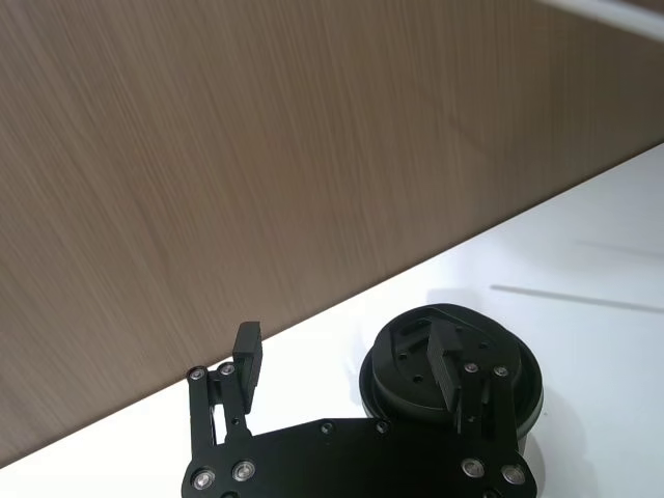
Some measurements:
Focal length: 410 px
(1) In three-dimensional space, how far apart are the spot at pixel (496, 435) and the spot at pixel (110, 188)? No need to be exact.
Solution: 32 centimeters.
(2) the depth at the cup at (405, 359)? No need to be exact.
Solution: 21 centimeters.
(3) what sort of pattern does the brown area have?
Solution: fine, streaky wood grain
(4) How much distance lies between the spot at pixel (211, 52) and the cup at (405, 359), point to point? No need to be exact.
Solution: 28 centimeters.
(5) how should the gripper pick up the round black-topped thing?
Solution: gently, around its sides, keeping it upright
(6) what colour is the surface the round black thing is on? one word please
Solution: white
